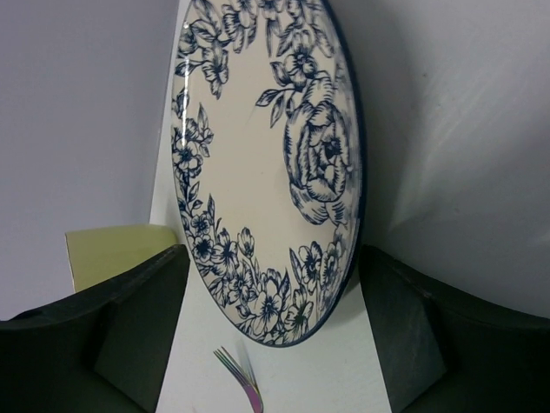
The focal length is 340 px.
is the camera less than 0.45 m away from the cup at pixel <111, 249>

Yes.

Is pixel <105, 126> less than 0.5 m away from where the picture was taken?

Yes.

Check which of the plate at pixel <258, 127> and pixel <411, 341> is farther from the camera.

The plate at pixel <258, 127>.

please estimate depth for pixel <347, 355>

0.174 m.

